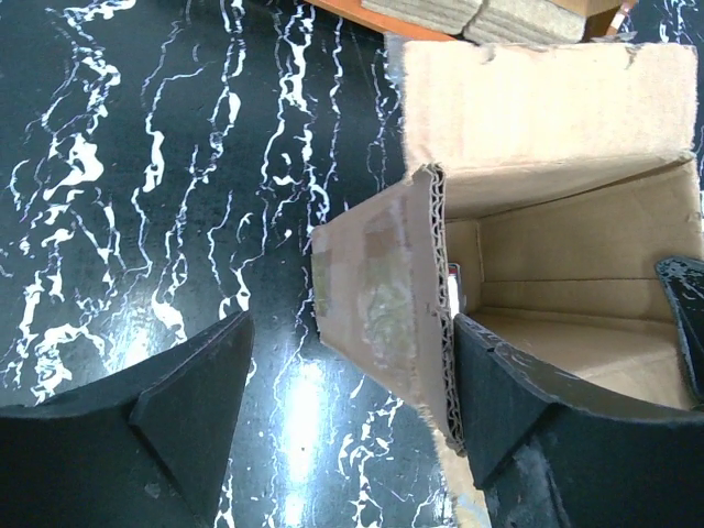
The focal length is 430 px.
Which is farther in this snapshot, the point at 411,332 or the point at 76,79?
the point at 76,79

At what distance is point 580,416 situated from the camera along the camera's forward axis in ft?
0.210

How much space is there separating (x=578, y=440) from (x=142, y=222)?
1.193ft

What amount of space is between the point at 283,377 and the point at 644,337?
270mm

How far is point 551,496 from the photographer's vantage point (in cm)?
7.3

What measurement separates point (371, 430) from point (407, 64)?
0.323m

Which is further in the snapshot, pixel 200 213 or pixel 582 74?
pixel 200 213

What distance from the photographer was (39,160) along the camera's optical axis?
0.338 metres

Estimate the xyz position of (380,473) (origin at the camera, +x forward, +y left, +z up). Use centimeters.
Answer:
(39.2, -2.4, -18.9)

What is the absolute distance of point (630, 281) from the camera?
0.260 meters

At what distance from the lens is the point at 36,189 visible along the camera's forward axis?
1.105 feet

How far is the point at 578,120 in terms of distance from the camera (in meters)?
0.194

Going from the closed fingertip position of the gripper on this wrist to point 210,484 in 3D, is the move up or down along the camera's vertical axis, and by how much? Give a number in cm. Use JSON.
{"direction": "down", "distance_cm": 3.6}

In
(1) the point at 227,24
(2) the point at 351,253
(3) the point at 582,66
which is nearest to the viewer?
(3) the point at 582,66

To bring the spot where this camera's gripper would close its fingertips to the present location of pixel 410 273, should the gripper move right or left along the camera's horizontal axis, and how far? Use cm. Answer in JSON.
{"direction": "right", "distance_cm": 2.3}

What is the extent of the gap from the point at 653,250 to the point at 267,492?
0.343 meters

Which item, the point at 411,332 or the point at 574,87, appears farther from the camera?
the point at 574,87

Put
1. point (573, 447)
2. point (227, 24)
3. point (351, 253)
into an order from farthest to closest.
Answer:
point (227, 24) > point (351, 253) > point (573, 447)

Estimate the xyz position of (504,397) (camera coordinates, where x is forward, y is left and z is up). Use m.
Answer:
(0.095, -0.034, -0.029)

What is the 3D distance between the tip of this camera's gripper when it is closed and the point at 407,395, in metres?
0.044

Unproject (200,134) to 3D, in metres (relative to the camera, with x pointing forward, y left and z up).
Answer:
(0.371, 0.133, 0.116)

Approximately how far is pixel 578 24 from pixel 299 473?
48.0 cm

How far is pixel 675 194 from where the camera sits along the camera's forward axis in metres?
0.231

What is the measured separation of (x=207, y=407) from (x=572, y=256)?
0.280 m

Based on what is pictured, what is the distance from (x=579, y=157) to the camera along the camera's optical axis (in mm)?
198

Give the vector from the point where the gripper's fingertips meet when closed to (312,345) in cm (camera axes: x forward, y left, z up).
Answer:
(23.5, 3.4, -5.0)

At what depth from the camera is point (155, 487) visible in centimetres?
7.9
